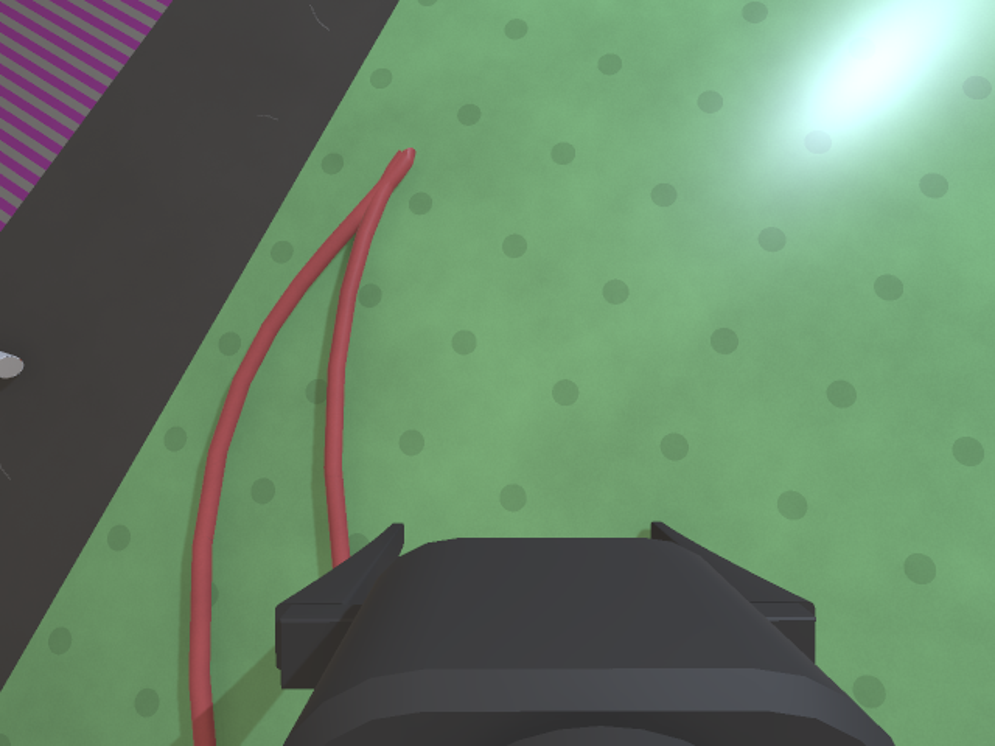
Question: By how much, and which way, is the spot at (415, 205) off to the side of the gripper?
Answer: Close to 1.9 inches to the left.

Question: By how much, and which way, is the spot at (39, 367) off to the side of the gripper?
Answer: Close to 8.7 inches to the left.

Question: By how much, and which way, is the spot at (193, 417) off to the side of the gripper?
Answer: Close to 5.6 inches to the left.

